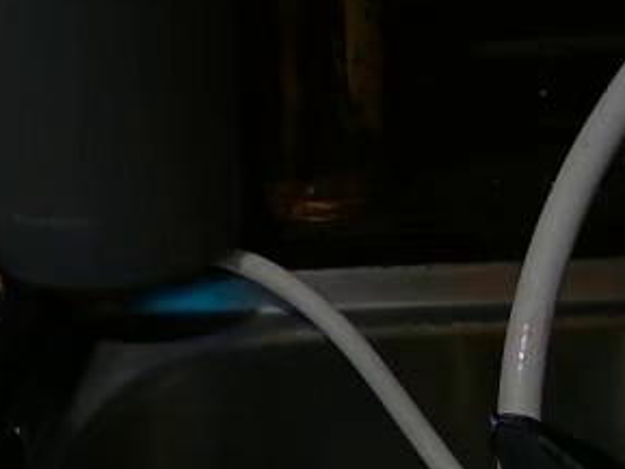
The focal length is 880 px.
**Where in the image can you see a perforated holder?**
I can't answer that: there isn't a perforated holder in the photo.

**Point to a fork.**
I don't see a fork.

